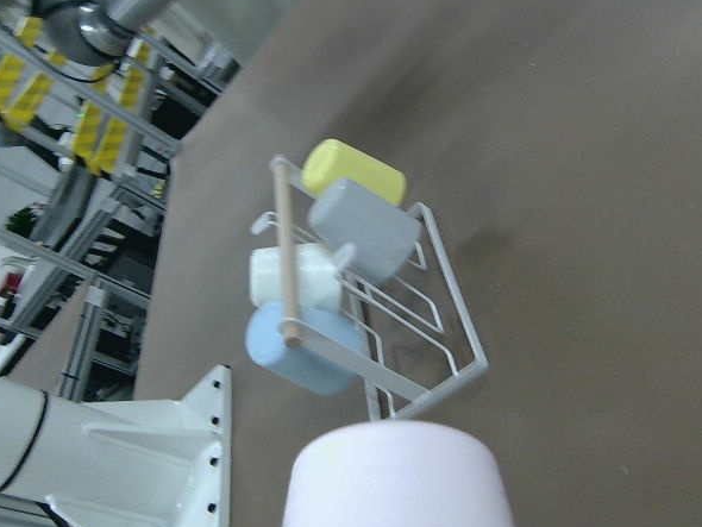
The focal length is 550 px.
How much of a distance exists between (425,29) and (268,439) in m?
0.649

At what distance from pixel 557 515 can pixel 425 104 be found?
54.5cm

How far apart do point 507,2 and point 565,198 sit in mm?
357

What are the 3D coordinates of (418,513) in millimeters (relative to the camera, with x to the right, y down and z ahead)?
(16, 58, 129)

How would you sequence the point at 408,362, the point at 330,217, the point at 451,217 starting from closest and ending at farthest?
the point at 330,217, the point at 408,362, the point at 451,217

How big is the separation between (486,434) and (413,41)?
2.118 feet

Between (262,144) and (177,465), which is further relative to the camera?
(262,144)

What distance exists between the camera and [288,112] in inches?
45.40

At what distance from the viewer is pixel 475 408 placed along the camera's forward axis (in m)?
0.471

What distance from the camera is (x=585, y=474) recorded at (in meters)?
0.380

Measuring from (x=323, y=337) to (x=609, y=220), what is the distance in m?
0.255

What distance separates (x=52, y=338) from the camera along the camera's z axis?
1968 millimetres

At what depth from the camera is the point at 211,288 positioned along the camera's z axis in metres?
1.021

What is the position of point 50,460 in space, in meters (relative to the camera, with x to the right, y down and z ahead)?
(-0.344, 0.226, 0.632)

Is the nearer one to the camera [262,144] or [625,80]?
[625,80]

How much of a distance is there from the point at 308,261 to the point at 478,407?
19.9 centimetres

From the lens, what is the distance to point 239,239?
3.372 feet

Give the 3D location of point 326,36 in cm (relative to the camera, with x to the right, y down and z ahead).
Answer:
(-5.3, -49.8, 119.6)

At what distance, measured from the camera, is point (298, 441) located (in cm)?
62.8

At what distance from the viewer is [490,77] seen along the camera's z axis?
670mm

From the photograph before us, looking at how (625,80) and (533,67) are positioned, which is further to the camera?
(533,67)

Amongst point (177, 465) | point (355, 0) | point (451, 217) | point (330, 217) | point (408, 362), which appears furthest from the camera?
point (355, 0)

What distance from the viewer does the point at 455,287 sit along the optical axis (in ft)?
1.789
